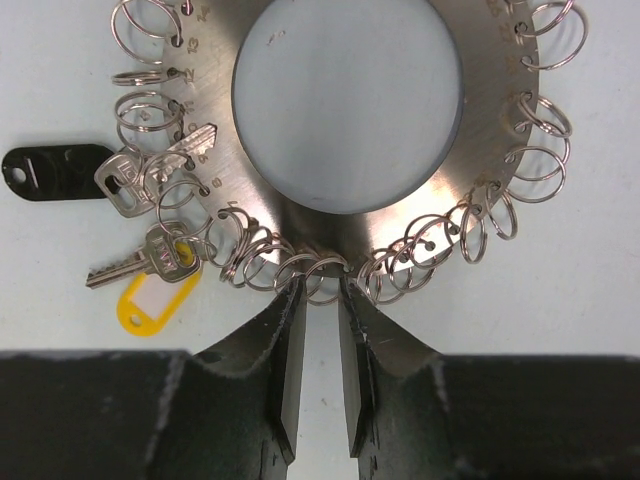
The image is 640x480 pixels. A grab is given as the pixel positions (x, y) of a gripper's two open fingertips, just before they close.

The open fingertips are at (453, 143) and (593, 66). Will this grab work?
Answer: Yes

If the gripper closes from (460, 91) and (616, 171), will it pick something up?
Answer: Yes

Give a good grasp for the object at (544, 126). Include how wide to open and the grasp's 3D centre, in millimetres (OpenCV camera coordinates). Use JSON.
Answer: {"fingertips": [[477, 147], [596, 139]], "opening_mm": 44, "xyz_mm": [80, -37, 146]}

